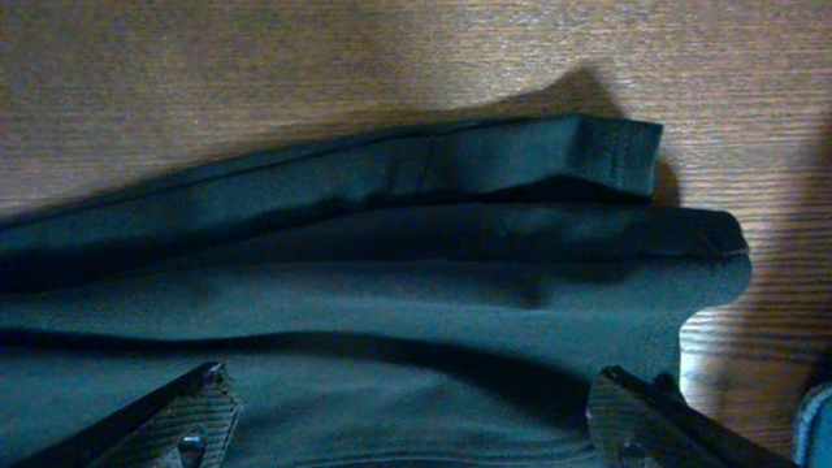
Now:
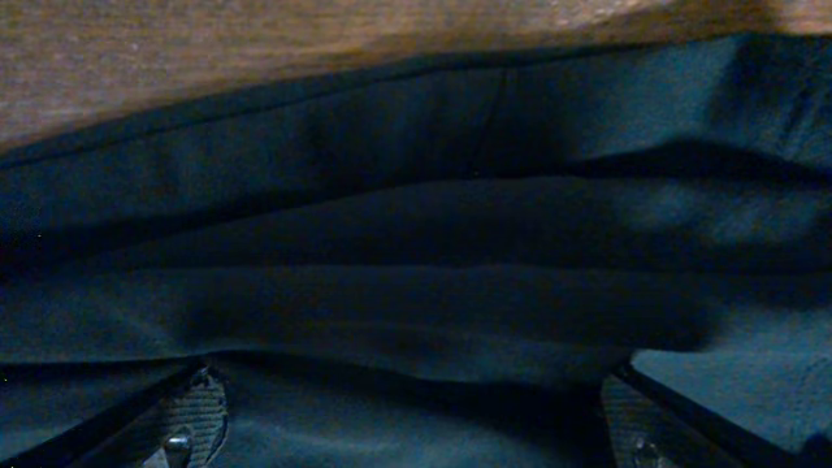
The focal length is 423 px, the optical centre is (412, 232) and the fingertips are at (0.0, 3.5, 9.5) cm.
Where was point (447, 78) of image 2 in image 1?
[396, 144]
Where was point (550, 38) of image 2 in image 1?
[468, 112]
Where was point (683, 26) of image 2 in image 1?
[553, 103]
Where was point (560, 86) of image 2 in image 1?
[470, 147]
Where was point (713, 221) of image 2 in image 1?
[565, 230]
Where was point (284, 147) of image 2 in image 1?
[292, 188]
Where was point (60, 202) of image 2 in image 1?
[148, 224]
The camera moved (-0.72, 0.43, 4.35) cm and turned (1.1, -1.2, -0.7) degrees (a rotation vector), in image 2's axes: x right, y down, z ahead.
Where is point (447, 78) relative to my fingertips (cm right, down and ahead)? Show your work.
In image 1: (396, 144)
Lens distortion: small
Corrected for the turn = (396, 144) rotated by (-1.1, 1.2, 0.7) degrees = (406, 152)
Disparity in y = 152 − 78 = 74 px
Pixels from centre = 152 − 232 = -80 px
Depth = (focal length × move down − pixels from centre × move ahead) ÷ disparity = (423 × 0.43 − (-80) × 4.35) ÷ 74 = (181.89 − (-348)) ÷ 74 = 529.89 ÷ 74 = 7.2 cm
Right of the camera = (x − centre x) × depth ÷ focal length = (447 − 412) × 7.2 ÷ 423 = 0.6 cm
Down from the camera = (y − centre y) × depth ÷ focal length = (78 − 232) × 7.2 ÷ 423 = -2.6 cm
Offset = (right, down, depth) − fingertips = (0.6, -2.6, 7.2) − (0.0, 3.5, 9.5) = (0.6, -6.1, -2.3) cm
Between the fingers? no
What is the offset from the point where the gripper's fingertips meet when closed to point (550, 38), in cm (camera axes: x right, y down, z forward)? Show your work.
In image 1: (468, 112)
Lens distortion: small
Corrected for the turn = (468, 112) rotated by (-1.1, 1.2, 0.7) degrees = (478, 121)
Disparity in y = 121 − 38 = 83 px
Pixels from centre = 121 − 232 = -111 px
Depth = (focal length × move down − pixels from centre × move ahead) ÷ disparity = (423 × 0.43 − (-111) × 4.35) ÷ 83 = (181.89 − (-482.85)) ÷ 83 = 664.74 ÷ 83 = 8.0 cm
Right of the camera = (x − centre x) × depth ÷ focal length = (550 − 412) × 8.0 ÷ 423 = 2.6 cm
Down from the camera = (y − centre y) × depth ÷ focal length = (38 − 232) × 8.0 ÷ 423 = -3.7 cm
Offset = (right, down, depth) − fingertips = (2.6, -3.7, 8.0) − (0.0, 3.5, 9.5) = (2.6, -7.2, -1.5) cm
Between the fingers? no
